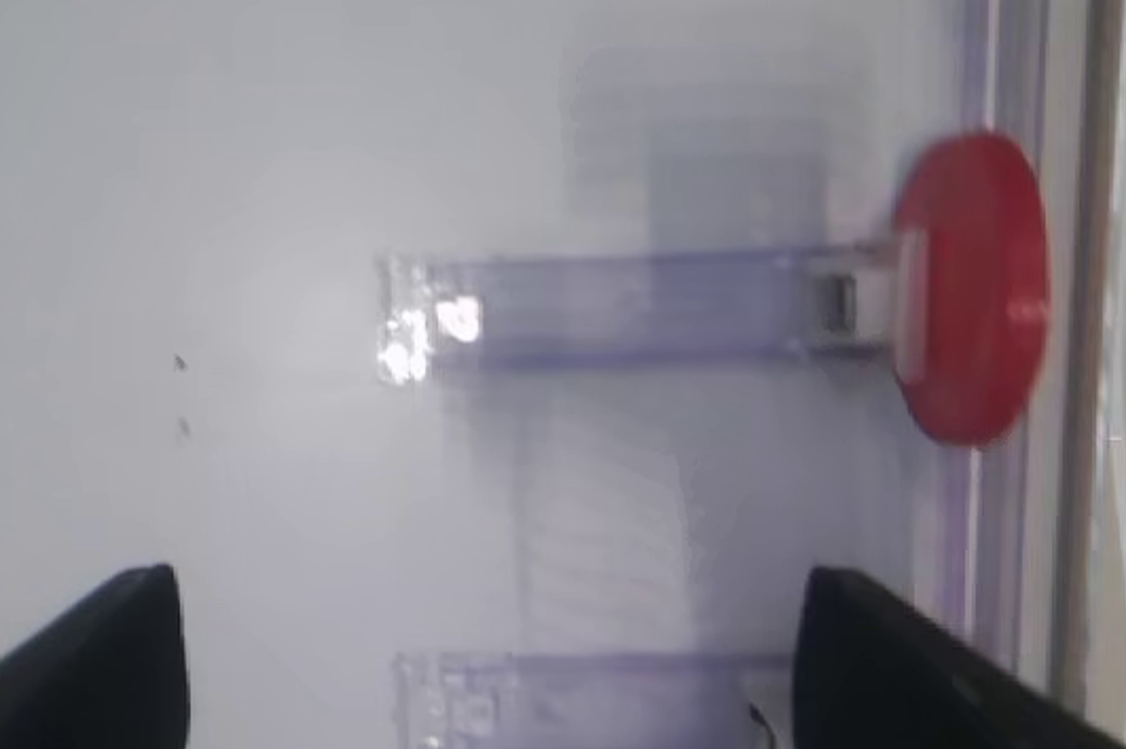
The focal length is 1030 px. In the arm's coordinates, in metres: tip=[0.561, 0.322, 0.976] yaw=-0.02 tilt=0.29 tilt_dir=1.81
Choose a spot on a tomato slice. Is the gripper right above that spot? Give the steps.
Tomato slice: pixel (970, 284)
Spot straight below the gripper: (526, 395)
Offset right in the picture: about 0.108 m
Offset up in the picture: about 0.034 m
Picture right, in the arm's axes = (cos(yaw), sin(yaw)) = (cos(-0.02), sin(-0.02)) = (1.000, -0.020)
Picture up, in the arm's axes = (-sin(yaw), cos(yaw)) = (0.020, 1.000)
Move = offset right * picture right + offset up * picture up = 0.108 * (1.000, -0.020) + 0.034 * (0.020, 1.000) = (0.109, 0.032) m
Target = tip + move = (0.561, 0.322) + (0.109, 0.032) = (0.670, 0.354) m
Distance to move = sqrt(0.109^2 + 0.032^2) = 0.114 m
Lined up (within 0.02 m)? 0.114 >= 0.02, so no
